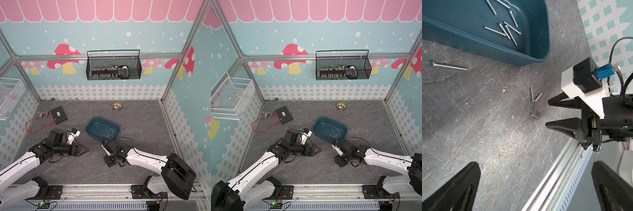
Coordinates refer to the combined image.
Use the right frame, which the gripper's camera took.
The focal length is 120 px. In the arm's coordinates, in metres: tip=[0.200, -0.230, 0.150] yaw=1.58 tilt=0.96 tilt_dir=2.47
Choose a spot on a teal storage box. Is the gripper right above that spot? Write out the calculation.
Teal storage box: at (473, 42)
Spot straight below the gripper: (479, 149)
Gap right in the picture ≈ -0.039 m
Gap up in the picture ≈ 0.131 m
Picture right, in the arm's axes = (cos(yaw), sin(yaw)) = (cos(1.58), sin(1.58)) = (-0.009, 1.000)
Picture up, in the arm's axes = (-sin(yaw), cos(yaw)) = (-1.000, -0.009)
Move = gap right × picture right + gap up × picture up = -0.039 × (-0.009, 1.000) + 0.131 × (-1.000, -0.009) = (-0.131, -0.040) m
Goal = tip + move = (0.200, -0.230) + (-0.131, -0.040) = (0.069, -0.270) m
Length of the move = √((-0.131)² + (-0.040)²) = 0.137 m
Lined up (within 0.02 m)? 0.137 ≥ 0.02, so no
